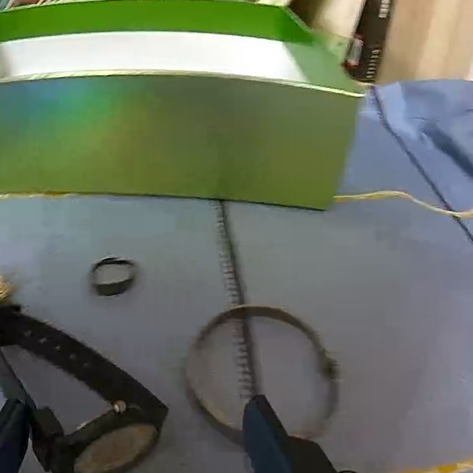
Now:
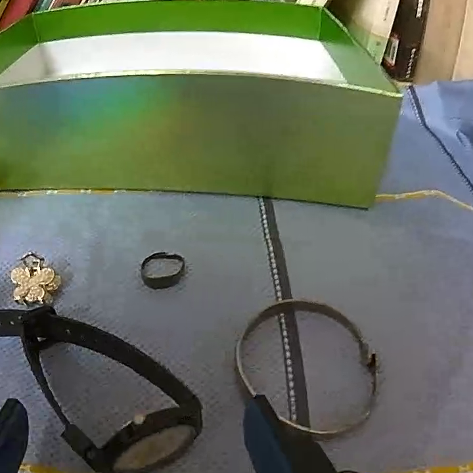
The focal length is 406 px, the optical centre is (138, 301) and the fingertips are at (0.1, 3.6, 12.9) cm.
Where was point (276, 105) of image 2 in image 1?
[233, 105]
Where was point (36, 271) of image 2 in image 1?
out of view
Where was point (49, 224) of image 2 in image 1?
[0, 229]
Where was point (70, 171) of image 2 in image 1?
[23, 174]
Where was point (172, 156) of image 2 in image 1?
[127, 159]
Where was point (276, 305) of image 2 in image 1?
[232, 310]
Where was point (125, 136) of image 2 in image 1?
[78, 138]
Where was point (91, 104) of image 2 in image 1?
[46, 106]
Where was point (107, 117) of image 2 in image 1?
[61, 119]
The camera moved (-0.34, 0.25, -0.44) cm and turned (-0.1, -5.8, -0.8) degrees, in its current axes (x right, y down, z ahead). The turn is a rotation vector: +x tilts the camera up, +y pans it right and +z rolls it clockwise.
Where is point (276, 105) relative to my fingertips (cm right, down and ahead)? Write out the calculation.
Same point in image 1: (233, 105)
Lens distortion: too large to triangulate
Estimated depth ≈ 16.2 cm
Right of the camera ≈ 6.3 cm
Down from the camera ≈ -8.9 cm
Offset = (right, down, depth) − fingertips = (6.3, -8.9, 16.2) − (0.1, 3.6, 12.9) = (6.2, -12.5, 3.3) cm
Between the fingers? no
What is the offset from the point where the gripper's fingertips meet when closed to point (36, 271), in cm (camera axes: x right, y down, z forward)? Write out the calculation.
Same point in image 1: out of view, so can't triangulate
Estimated depth ≈ 17.8 cm
Right of the camera = (x − centre x) × depth ÷ focal length = (36 − 138) × 17.8 ÷ 406 = -4.5 cm
Down from the camera = (y − centre y) × depth ÷ focal length = (271 − 301) × 17.8 ÷ 406 = -1.3 cm
Offset = (right, down, depth) − fingertips = (-4.5, -1.3, 17.8) − (0.1, 3.6, 12.9) = (-4.6, -4.9, 4.9) cm
Between the fingers? no
